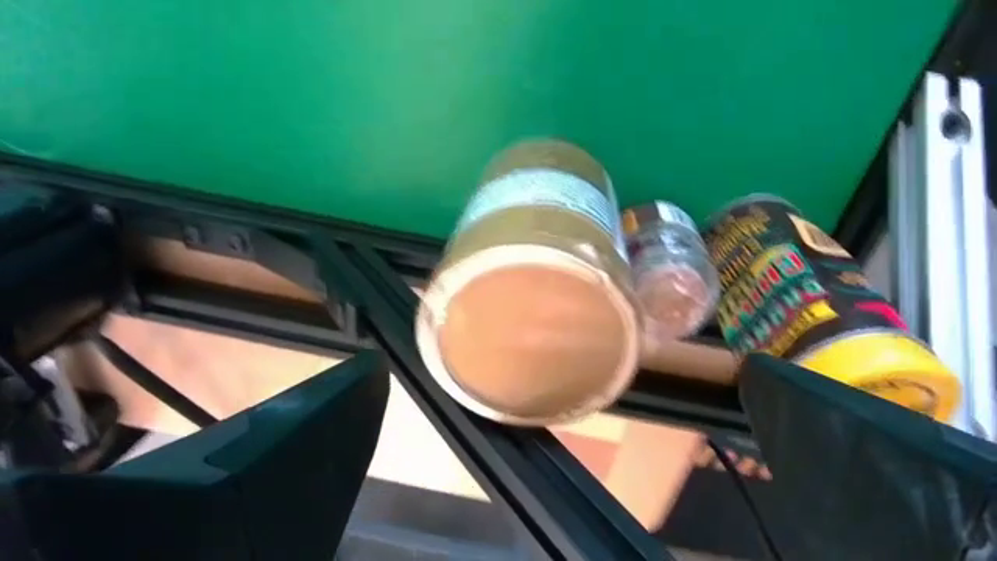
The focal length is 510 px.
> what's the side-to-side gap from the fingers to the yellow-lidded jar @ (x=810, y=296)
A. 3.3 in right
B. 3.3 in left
A.
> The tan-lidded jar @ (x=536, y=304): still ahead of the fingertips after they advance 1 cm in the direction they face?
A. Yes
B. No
A.
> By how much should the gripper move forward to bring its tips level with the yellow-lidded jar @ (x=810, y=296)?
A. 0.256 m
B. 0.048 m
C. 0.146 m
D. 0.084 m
B.
